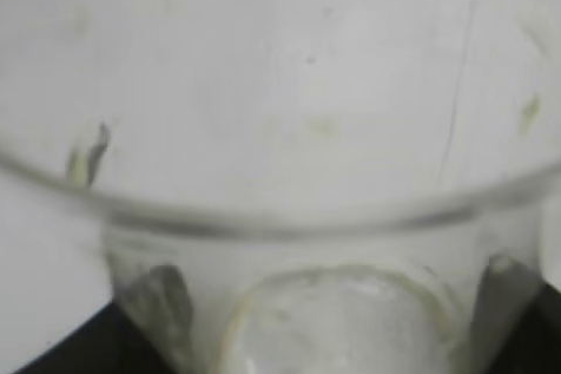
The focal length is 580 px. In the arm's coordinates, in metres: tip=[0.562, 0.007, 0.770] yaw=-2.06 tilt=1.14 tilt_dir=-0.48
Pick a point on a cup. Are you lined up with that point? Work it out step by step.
Cup: at (328, 162)
Where the gripper would land if lowered vertically: (335, 342)
Offset right in the image ≈ -0.001 m
Offset up in the image ≈ 0.068 m
Image right, in the arm's axes = (cos(yaw), sin(yaw)) = (cos(-2.06), sin(-2.06)) = (-0.470, -0.883)
Image up, in the arm's axes = (-sin(yaw), cos(yaw)) = (0.883, -0.470)
Move = offset right × image right + offset up × image up = -0.001 × (-0.470, -0.883) + 0.068 × (0.883, -0.470) = (0.061, -0.031) m
Goal = tip + move = (0.562, 0.007) + (0.061, -0.031) = (0.623, -0.024) m
Length of the move = √(0.061² + (-0.031)²) = 0.068 m
Lined up (within 0.02 m)? 0.068 ≥ 0.02, so no
